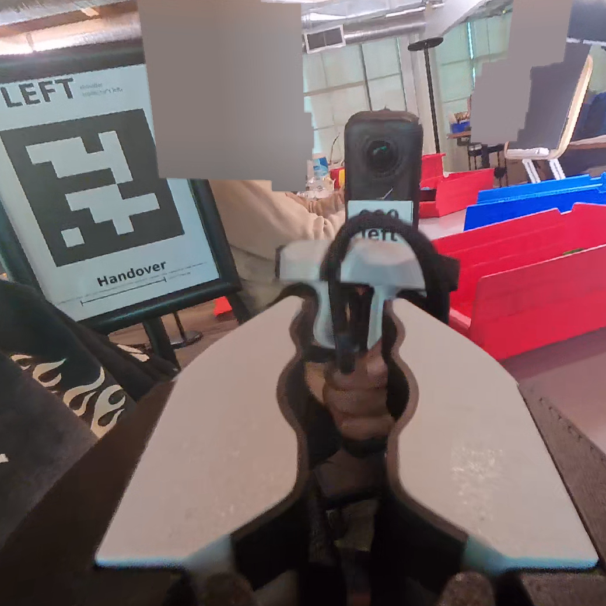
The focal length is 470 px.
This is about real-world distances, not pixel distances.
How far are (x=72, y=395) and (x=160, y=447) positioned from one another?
311 millimetres

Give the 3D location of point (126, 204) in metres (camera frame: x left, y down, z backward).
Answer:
(0.209, -0.114, -0.601)

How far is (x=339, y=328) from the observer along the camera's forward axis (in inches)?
6.33

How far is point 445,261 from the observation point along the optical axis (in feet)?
0.668

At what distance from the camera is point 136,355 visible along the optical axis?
42.9 cm

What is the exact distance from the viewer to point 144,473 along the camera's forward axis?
0.250ft

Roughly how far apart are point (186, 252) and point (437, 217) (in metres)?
1.063

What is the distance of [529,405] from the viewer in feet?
0.278

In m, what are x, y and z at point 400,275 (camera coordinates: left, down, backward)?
(-0.035, -0.009, -0.166)

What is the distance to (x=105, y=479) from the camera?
0.076m

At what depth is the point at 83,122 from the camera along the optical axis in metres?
0.575

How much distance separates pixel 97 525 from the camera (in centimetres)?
6.8

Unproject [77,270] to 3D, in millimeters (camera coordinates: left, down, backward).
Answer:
(265, -34, -593)

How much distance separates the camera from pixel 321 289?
0.179m
